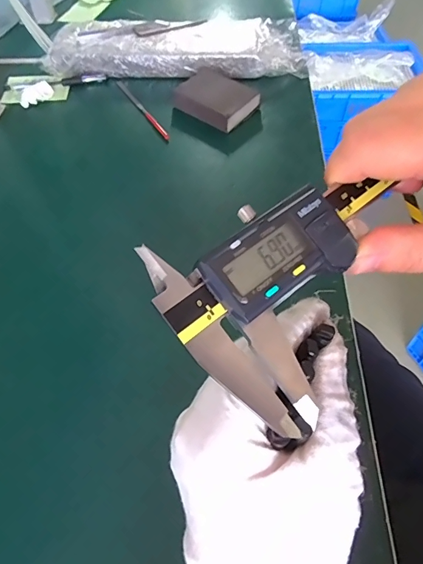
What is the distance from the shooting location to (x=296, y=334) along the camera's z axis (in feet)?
0.56

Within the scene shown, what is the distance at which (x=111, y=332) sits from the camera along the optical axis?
773 millimetres

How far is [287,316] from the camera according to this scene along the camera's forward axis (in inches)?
6.94

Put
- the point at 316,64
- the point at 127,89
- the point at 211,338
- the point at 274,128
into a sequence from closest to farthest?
1. the point at 211,338
2. the point at 274,128
3. the point at 127,89
4. the point at 316,64

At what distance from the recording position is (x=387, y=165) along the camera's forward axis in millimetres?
159

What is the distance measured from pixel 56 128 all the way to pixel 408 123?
55.2 centimetres

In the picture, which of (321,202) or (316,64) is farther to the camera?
(316,64)

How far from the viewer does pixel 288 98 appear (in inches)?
22.02

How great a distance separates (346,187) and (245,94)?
399mm

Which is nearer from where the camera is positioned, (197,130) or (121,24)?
(197,130)

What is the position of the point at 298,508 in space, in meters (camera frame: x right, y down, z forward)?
(0.032, 0.083, 0.151)

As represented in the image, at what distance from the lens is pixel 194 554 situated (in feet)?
0.53

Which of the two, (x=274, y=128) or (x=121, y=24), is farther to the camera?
(x=121, y=24)

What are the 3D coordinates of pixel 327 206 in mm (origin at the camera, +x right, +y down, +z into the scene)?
(46, -30, 161)

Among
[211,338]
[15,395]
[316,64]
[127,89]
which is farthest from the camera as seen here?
[316,64]

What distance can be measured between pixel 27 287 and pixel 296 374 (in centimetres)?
67.2

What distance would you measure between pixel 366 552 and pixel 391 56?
4.267 feet

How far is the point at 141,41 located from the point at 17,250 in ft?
1.30

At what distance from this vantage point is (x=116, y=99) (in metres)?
0.60

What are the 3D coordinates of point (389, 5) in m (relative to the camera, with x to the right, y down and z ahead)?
(0.580, -0.901, 1.332)

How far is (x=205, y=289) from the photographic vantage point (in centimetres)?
14.8

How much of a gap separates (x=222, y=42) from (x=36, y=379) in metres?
0.59

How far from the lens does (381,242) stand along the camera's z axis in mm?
160
